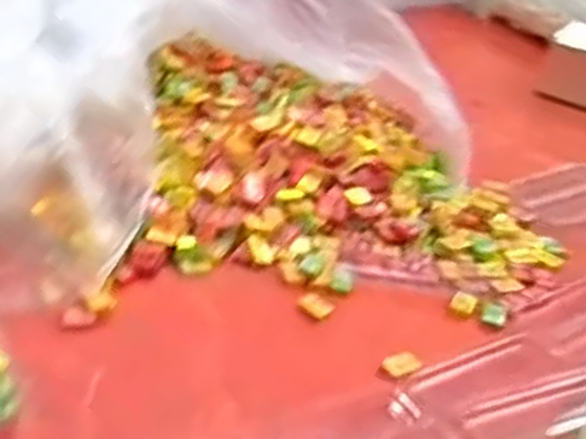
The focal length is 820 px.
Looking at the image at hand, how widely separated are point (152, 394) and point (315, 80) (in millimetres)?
545

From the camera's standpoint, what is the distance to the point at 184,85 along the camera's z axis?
92.3 centimetres

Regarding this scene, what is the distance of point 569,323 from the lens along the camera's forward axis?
0.722 metres

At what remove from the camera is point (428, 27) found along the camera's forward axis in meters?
1.372

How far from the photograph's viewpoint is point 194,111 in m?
0.894

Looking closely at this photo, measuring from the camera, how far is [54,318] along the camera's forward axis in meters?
0.591

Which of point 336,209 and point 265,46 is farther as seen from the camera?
point 265,46

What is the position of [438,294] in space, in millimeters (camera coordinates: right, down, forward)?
(115, 61, 719)

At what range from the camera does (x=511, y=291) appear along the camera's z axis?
747 millimetres

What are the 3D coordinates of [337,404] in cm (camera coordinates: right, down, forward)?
(2.8, 12.8, 59.5)

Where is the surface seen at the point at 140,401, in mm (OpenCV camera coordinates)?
(-105, 124, 553)

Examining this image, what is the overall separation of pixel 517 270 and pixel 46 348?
0.423 metres

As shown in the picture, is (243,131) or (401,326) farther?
(243,131)

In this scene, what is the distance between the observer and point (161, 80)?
90.4 centimetres

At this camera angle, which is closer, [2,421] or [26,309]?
[2,421]

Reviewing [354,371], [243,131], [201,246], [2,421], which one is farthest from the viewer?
[243,131]

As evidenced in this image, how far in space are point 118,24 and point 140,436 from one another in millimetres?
438

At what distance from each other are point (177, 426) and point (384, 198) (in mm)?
348

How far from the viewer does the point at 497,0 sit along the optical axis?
1403mm

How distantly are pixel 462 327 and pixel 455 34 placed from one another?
2.533ft

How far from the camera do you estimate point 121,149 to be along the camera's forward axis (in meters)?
0.711

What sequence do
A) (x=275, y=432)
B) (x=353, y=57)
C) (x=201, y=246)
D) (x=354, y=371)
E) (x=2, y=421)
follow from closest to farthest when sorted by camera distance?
(x=2, y=421) → (x=275, y=432) → (x=354, y=371) → (x=201, y=246) → (x=353, y=57)

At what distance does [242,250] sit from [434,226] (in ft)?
0.624
